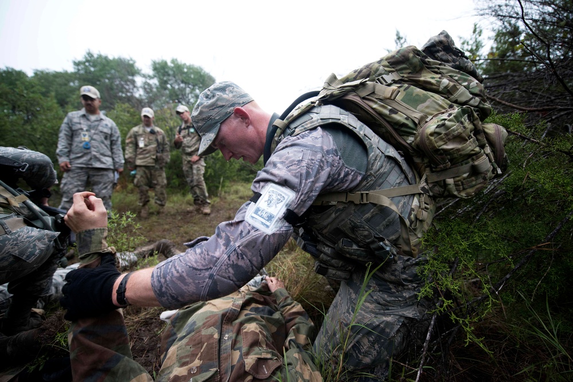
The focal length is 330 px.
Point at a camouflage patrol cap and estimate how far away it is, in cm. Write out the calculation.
Location: (216, 111)
Edges: (199, 154), (233, 82)
Span in pixels = sqrt((233 - 199)^2 + (154 - 82)^2) = 80 px
Actual span ≈ 22.9 cm
Depth = focal length * actual span / span in pixels = 330 * 22.9 / 80 = 94.5 cm
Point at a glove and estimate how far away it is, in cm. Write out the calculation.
Location: (90, 290)
Edges: (65, 318), (114, 256)
Span in pixels = sqrt((114 - 65)^2 + (318 - 256)^2) = 79 px
Actual span ≈ 16.2 cm
Depth = focal length * actual span / span in pixels = 330 * 16.2 / 79 = 67.7 cm
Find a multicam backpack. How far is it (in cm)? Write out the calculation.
Location: (419, 118)
Edges: (326, 79), (505, 154)
Span in pixels = sqrt((505 - 326)^2 + (154 - 79)^2) = 194 px
Actual span ≈ 47.7 cm
Depth = focal length * actual span / span in pixels = 330 * 47.7 / 194 = 81.1 cm
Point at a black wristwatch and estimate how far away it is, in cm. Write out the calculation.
Location: (122, 291)
Edges: (121, 306), (126, 274)
Span in pixels = sqrt((126 - 121)^2 + (306 - 274)^2) = 32 px
Actual span ≈ 6.5 cm
Depth = focal length * actual span / span in pixels = 330 * 6.5 / 32 = 67.0 cm
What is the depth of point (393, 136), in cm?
81.0
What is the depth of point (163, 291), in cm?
63.7
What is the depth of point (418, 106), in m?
0.805
